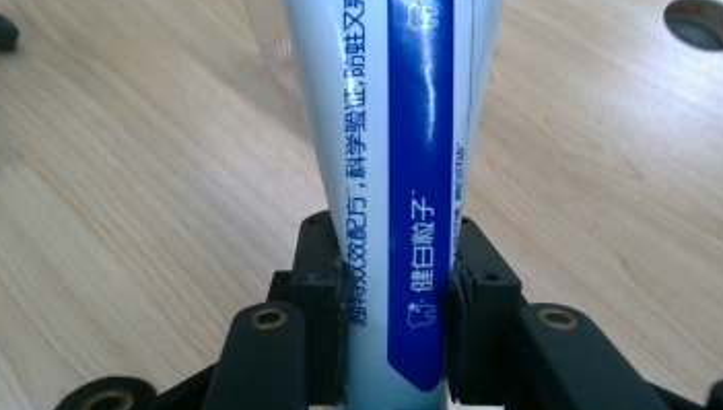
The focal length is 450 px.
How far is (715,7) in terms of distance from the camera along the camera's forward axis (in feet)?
1.023

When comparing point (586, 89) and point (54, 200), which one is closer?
point (54, 200)

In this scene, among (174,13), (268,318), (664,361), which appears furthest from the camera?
(174,13)

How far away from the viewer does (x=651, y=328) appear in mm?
216

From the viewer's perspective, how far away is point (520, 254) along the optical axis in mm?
231

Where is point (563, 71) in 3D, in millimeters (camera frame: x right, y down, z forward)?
(125, -83, 284)

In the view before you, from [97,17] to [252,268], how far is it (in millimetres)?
220

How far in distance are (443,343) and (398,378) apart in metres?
0.010

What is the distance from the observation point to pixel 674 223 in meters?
0.240

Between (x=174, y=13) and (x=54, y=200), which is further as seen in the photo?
(x=174, y=13)

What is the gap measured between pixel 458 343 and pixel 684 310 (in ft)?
0.661

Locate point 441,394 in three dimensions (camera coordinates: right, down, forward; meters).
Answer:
(0.014, 0.034, 0.080)

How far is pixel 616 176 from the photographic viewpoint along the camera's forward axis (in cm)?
25.2

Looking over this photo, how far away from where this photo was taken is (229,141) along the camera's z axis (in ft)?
0.856

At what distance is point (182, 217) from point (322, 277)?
7.42 inches

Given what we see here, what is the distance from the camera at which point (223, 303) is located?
0.219 metres

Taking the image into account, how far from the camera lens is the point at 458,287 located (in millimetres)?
78

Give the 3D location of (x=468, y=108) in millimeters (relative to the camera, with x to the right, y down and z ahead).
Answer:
(18, -16, 76)

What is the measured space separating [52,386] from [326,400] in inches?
7.64

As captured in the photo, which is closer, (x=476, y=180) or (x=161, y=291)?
(x=161, y=291)

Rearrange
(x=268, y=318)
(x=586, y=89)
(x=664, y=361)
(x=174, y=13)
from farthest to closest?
(x=174, y=13) > (x=586, y=89) > (x=664, y=361) > (x=268, y=318)

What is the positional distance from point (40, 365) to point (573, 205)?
0.282 metres

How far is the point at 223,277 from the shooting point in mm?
225
